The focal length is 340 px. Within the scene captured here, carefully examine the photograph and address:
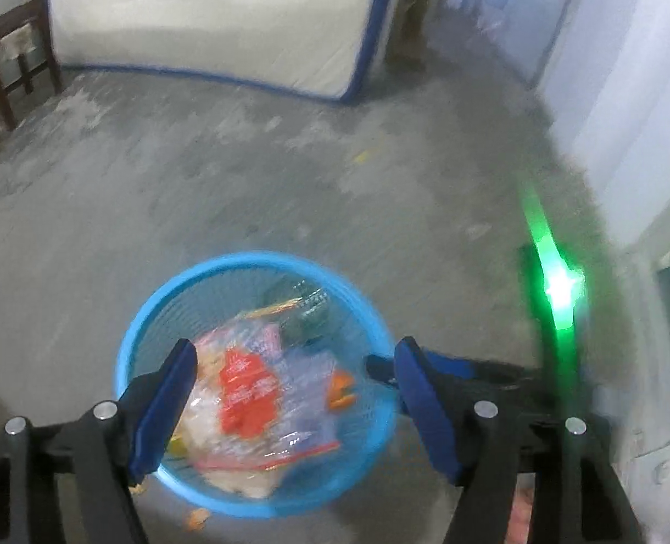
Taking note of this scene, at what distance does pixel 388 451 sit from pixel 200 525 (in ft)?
0.93

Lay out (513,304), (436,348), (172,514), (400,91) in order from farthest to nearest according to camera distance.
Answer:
(400,91), (513,304), (436,348), (172,514)

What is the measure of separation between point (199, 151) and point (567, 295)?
0.81 meters

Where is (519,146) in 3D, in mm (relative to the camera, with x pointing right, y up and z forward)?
(731, 470, 1102)

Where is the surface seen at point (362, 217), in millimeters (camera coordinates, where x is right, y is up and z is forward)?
(58, 114, 698)

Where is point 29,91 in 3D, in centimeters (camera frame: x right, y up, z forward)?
(-128.8, 78.0, 82.9)

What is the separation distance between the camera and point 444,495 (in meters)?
0.40

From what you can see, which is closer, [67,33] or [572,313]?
[572,313]

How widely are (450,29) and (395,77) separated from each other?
1.83 meters

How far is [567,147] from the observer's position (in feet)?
4.04

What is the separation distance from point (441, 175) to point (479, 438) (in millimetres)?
868

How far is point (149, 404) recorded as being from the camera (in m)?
0.07

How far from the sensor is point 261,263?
0.33m

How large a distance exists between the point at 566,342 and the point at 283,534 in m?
0.41

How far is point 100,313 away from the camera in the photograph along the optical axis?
1.531 feet

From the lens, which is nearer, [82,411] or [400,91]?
[82,411]

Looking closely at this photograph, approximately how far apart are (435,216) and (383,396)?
1.805 ft

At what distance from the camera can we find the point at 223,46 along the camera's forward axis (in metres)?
0.88

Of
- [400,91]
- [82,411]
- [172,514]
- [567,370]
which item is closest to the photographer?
[567,370]

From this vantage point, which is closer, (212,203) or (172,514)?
(172,514)

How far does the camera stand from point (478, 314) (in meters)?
0.61

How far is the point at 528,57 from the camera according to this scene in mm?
1722

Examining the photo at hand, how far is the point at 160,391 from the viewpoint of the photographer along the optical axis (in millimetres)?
82
